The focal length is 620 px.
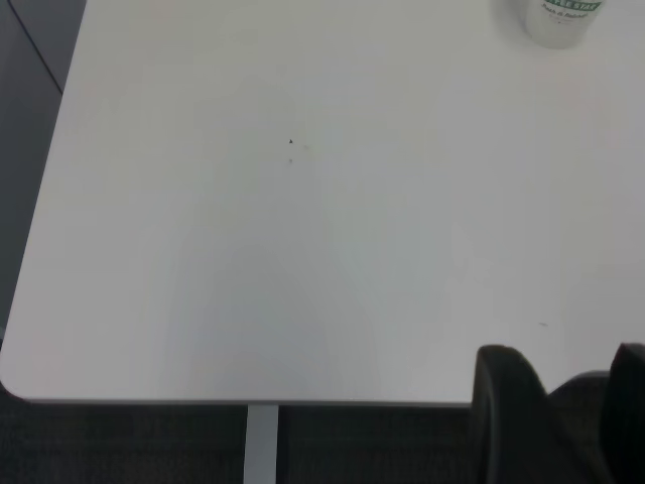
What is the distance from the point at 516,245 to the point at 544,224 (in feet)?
0.11

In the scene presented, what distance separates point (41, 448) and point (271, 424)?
461 mm

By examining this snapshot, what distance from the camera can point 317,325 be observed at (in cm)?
50.1

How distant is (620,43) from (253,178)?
1.292 feet

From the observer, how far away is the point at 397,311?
1.660ft

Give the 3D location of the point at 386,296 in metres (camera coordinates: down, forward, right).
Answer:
(0.040, 0.511, 0.047)

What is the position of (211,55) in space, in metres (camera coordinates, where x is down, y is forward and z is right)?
(-0.195, 0.626, -0.119)

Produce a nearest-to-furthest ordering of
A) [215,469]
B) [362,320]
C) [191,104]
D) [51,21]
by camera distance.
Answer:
[362,320] < [191,104] < [51,21] < [215,469]

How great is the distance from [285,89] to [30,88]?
2.208ft

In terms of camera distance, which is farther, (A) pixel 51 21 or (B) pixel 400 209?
(A) pixel 51 21

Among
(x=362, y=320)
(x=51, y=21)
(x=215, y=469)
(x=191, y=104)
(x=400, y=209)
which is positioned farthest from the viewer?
(x=215, y=469)

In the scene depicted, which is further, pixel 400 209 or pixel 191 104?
pixel 191 104

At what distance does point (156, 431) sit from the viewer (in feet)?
4.12

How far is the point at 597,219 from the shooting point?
0.54 meters

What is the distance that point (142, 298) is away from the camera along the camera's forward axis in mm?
513

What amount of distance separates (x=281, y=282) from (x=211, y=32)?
291mm

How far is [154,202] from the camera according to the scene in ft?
1.81

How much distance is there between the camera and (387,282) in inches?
20.36

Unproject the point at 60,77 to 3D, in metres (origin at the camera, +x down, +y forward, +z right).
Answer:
(-0.320, 1.158, -0.498)

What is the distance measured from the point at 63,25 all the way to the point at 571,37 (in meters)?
0.89

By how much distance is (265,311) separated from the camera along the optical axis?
0.51m

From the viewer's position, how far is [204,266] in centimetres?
52.5

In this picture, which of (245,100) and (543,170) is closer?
(543,170)
